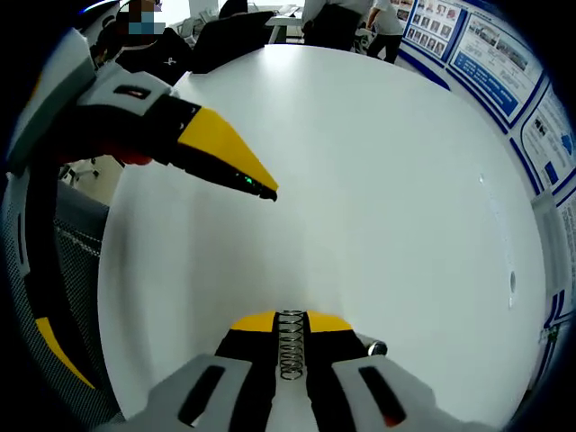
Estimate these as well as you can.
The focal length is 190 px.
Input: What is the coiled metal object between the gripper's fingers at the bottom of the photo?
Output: A spring
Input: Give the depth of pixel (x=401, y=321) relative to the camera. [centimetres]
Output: 12.4
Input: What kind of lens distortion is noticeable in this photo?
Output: The photo has a strong fisheye distortion, with curved lines and dark corners.
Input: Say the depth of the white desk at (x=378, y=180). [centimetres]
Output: 17.5
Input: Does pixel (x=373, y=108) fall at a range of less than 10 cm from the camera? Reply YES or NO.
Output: NO
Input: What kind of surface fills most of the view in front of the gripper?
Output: A plain white tabletop
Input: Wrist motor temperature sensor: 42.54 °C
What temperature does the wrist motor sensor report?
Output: The wrist motor sensor reports 42.54 °C.
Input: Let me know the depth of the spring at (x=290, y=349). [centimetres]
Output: 9.1
